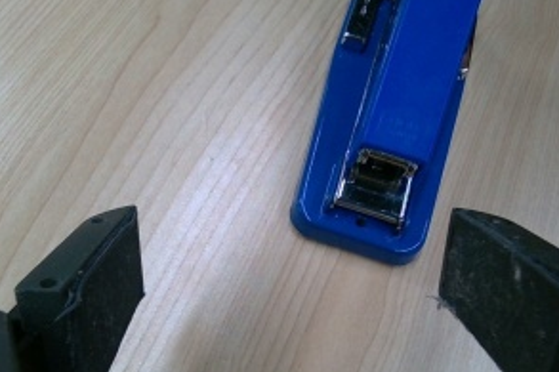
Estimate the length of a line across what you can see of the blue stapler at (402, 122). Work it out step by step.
Physical size ≈ 5.2 cm
Edges: (322, 102), (451, 134)
Size in the image = √((451 − 322)² + (134 − 102)²) = 133 px
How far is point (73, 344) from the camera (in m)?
0.070
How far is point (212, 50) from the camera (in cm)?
18.7
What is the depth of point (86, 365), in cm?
7.5
